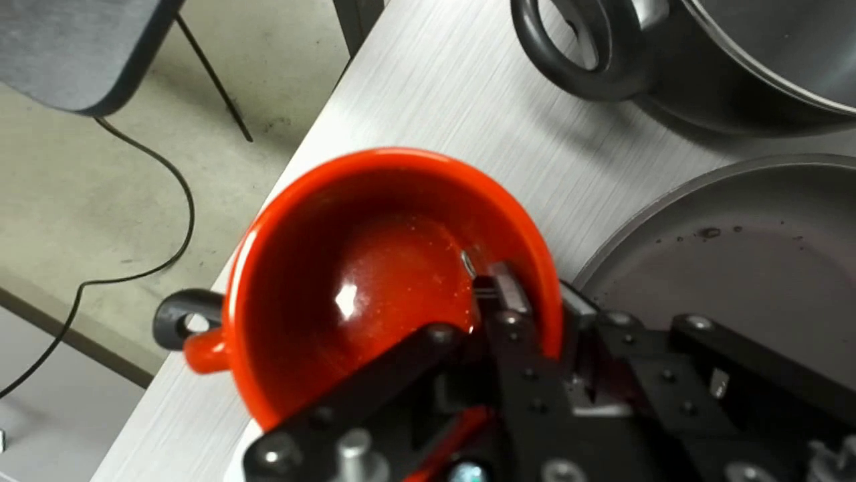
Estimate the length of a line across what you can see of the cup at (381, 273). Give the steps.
Actual size ≈ 9.4 cm
Edge pixels: (223, 313), (539, 234)
Size in the image = sqrt((539 - 223)^2 + (313 - 234)^2) = 326 px
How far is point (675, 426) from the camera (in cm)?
8.4
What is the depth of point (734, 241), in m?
0.325
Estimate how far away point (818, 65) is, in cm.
32.2
